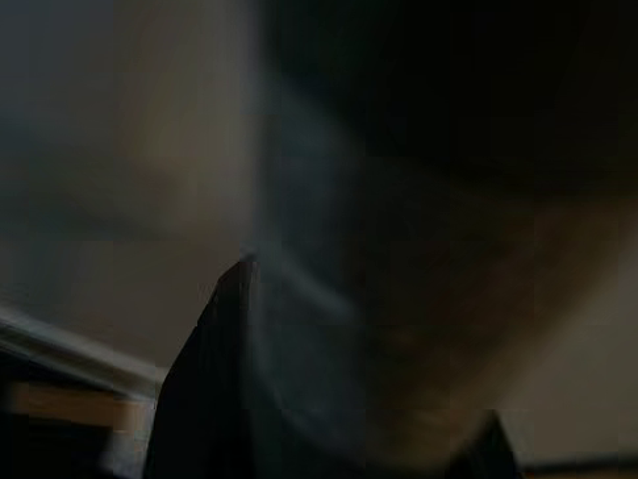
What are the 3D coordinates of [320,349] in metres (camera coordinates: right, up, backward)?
(0.000, -0.011, -0.056)

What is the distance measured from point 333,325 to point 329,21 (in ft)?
0.139

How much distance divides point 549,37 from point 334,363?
4.1 cm

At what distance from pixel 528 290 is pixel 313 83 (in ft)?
0.124

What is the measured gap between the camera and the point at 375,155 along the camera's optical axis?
61mm

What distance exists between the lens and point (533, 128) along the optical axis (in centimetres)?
6.2

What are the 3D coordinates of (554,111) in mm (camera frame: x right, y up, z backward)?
(27, 15, -62)

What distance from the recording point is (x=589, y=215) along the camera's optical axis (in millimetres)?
82

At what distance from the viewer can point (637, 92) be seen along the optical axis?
0.065m

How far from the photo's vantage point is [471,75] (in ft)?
0.192

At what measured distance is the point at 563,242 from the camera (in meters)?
0.079

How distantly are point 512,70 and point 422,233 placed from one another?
0.021 meters

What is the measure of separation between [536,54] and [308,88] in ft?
0.090

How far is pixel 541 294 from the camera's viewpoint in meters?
0.075

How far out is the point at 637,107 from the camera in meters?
0.066

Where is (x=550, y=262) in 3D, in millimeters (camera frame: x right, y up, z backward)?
(32, -3, -76)

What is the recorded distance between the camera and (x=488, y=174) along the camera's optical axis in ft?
0.201
